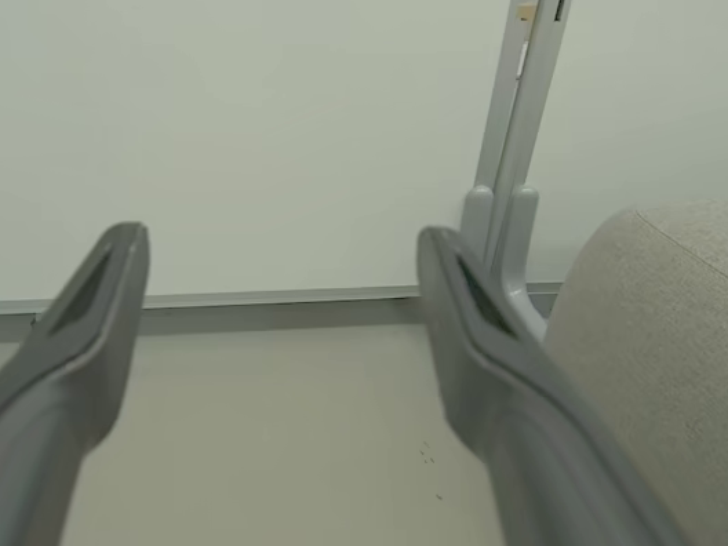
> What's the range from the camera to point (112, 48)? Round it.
71 centimetres
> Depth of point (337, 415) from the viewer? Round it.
86 centimetres
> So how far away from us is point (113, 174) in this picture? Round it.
79 centimetres
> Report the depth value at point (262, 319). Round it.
100 centimetres
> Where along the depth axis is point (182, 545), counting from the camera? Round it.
67 centimetres
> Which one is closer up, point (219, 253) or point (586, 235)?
point (219, 253)
